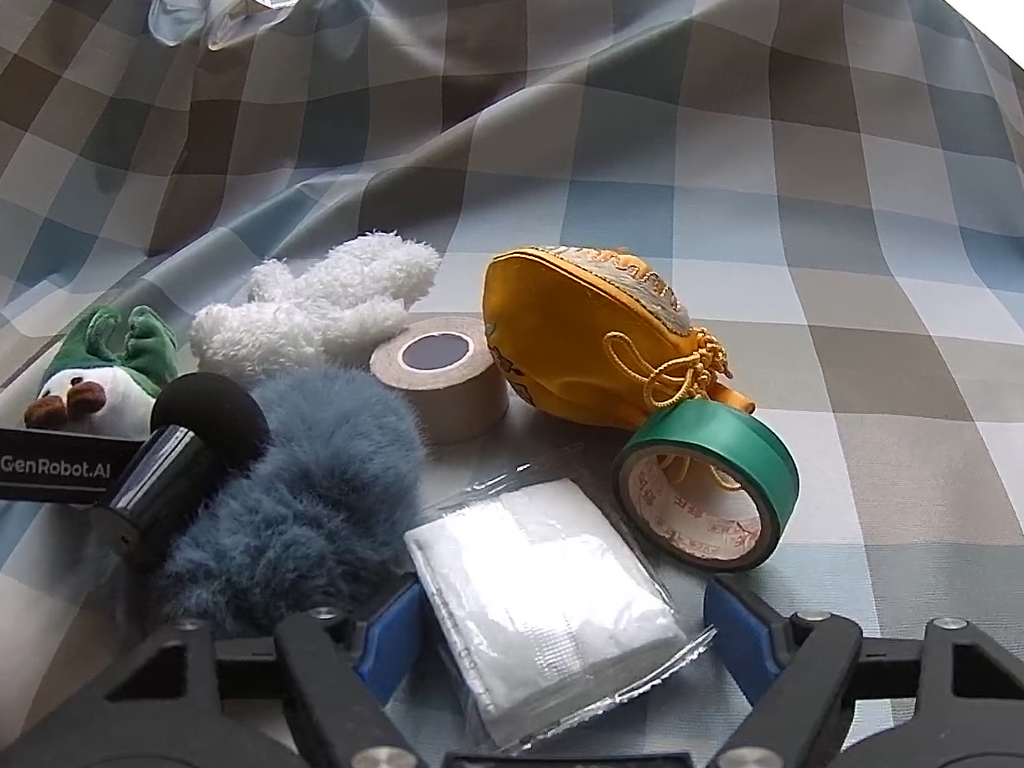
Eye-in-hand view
Q1. After mirroring the image horizontally, which of the two has the larger x coordinate, the curly white fleece toy or the shiny green tape roll at [705, 524]?
1) the curly white fleece toy 2) the shiny green tape roll
A1. 1) the curly white fleece toy

Q2. For someone facing the camera, would it be right to tell them the shiny green tape roll at [705, 524] is on their right compared to the shaggy blue-grey fur pouf?
1) yes 2) no
A2. 2) no

Q3. If the camera pans right, does the shaggy blue-grey fur pouf leave the frame later or earlier than whatever is at the centre right now?
1) earlier 2) later
A3. 1) earlier

Q4. Counting pixel columns from the left edge, does the curly white fleece toy come after the middle column?
1) yes 2) no
A4. 2) no

